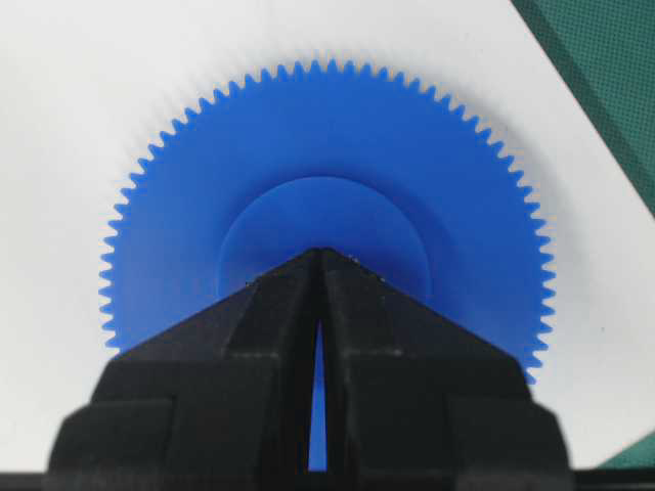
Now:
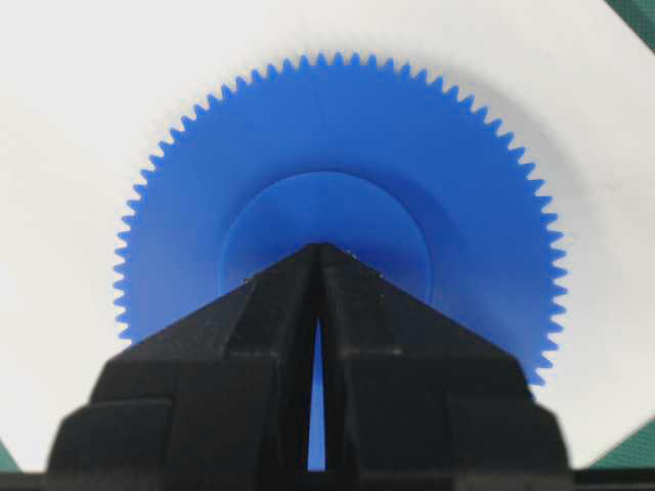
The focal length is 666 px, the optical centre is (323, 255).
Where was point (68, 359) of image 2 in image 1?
[25, 374]
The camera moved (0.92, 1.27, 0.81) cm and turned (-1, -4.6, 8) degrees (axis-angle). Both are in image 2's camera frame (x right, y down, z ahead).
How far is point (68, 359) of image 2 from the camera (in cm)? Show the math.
In image 1: (25, 374)
Lens distortion: small
Corrected for the turn = (25, 374) rotated by (1, 4.6, -8) degrees = (106, 394)
Disparity in x = 106 - 68 = 38 px
Pixels from centre = 106 - 323 = -217 px
Depth = (focal length × move right - pixels from centre × move ahead) / disparity = (666 × 0.92 - (-217) × 0.81) / 38 = (612.72 - (-175.77)) / 38 = 788.49 / 38 = 20.7 cm
